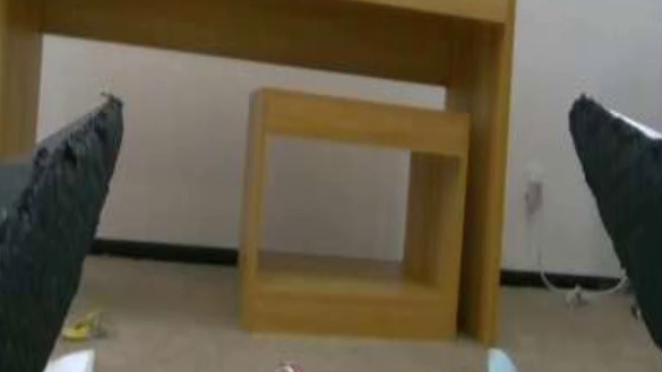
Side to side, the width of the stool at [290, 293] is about 0.60 m.
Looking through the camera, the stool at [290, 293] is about 1.40 m away.
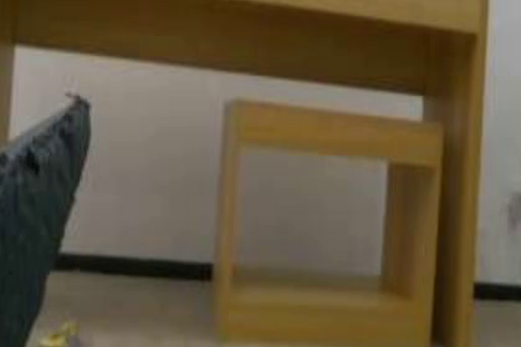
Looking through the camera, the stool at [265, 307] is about 1.55 m away.
